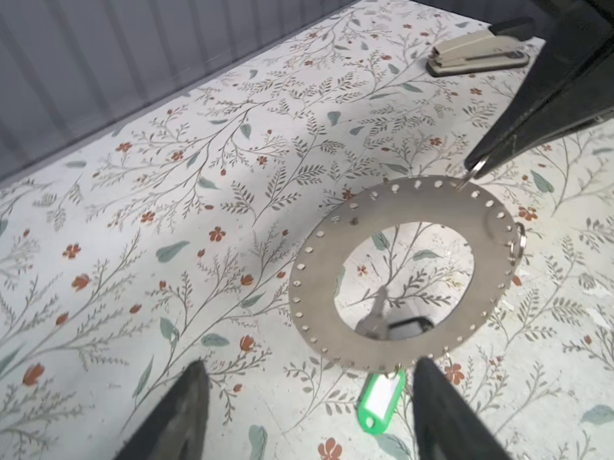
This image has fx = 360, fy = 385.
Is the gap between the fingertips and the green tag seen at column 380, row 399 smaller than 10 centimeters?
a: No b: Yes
a
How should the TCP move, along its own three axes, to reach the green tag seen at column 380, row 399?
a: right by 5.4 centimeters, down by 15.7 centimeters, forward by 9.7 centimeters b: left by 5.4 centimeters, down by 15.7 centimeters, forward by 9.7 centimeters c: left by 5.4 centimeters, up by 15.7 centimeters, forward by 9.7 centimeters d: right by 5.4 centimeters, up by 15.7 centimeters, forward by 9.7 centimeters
a
